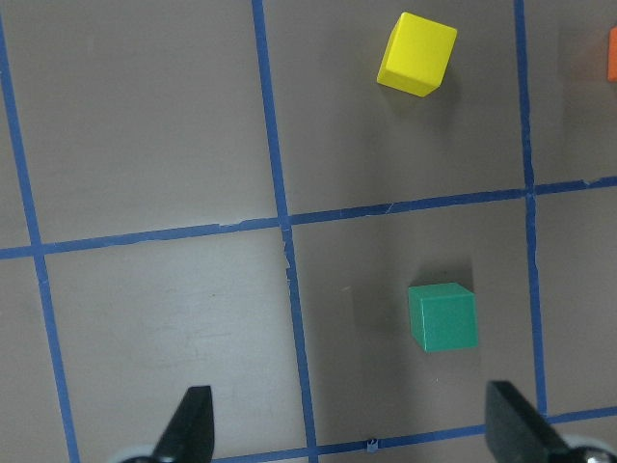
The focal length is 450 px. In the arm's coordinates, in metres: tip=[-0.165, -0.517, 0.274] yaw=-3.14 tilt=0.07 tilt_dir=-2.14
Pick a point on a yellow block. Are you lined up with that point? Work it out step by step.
Yellow block: pixel (420, 43)
Where the gripper would land: (315, 275)
Offset right in the picture ≈ 0.088 m
Offset up in the picture ≈ 0.202 m
Picture right, in the arm's axes = (cos(yaw), sin(yaw)) = (cos(-3.14), sin(-3.14)) = (-1.000, -0.002)
Picture up, in the arm's axes = (-sin(yaw), cos(yaw)) = (0.002, -1.000)
Move = offset right × picture right + offset up × picture up = 0.088 × (-1.000, -0.002) + 0.202 × (0.002, -1.000) = (-0.088, -0.202) m
New position = tip + move = (-0.165, -0.517) + (-0.088, -0.202) = (-0.253, -0.719) m
Length of the move = √((-0.088)² + (-0.202)²) = 0.220 m
Lined up (within 0.02 m)? 0.220 ≥ 0.02, so no
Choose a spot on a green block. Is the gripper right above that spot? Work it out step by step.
Green block: pixel (442, 309)
Where the gripper would land: (315, 275)
Offset right in the picture ≈ 0.109 m
Offset up in the picture ≈ -0.024 m
Picture right, in the arm's axes = (cos(yaw), sin(yaw)) = (cos(-3.14), sin(-3.14)) = (-1.000, -0.002)
Picture up, in the arm's axes = (-sin(yaw), cos(yaw)) = (0.002, -1.000)
Move = offset right × picture right + offset up × picture up = 0.109 × (-1.000, -0.002) + (-0.024) × (0.002, -1.000) = (-0.109, 0.024) m
New position = tip + move = (-0.165, -0.517) + (-0.109, 0.024) = (-0.274, -0.493) m
Length of the move = √((-0.109)² + 0.024²) = 0.112 m
Lined up (within 0.02 m)? 0.112 ≥ 0.02, so no
